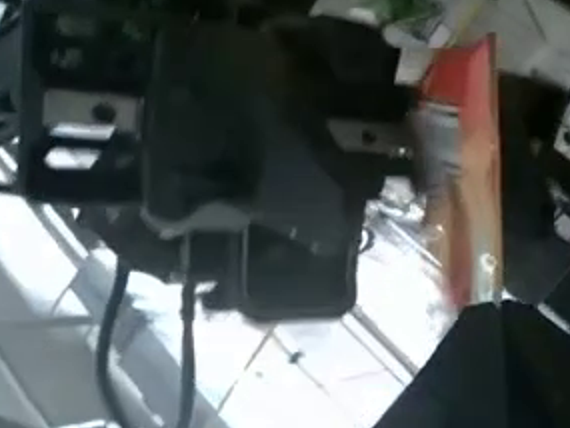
the spot at pixel x=291, y=419 depth estimate: 332.1 cm
farther from camera (the spot at pixel x=171, y=183 vs the spot at pixel x=479, y=427): the spot at pixel x=171, y=183
the spot at pixel x=45, y=419 z-depth: 287.8 cm
viewer distance to the spot at pixel x=363, y=389: 324.8 cm
the spot at pixel x=125, y=81 camera distance: 20.2 cm
